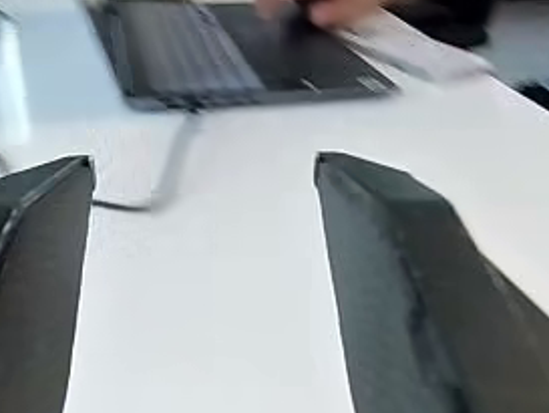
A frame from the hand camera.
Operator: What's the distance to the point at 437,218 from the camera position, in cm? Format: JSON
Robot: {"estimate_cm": 7.5}
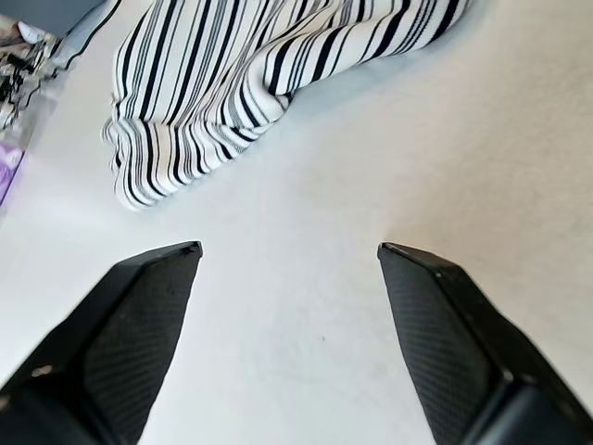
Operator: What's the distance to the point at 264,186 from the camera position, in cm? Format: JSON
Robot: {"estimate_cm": 16.1}
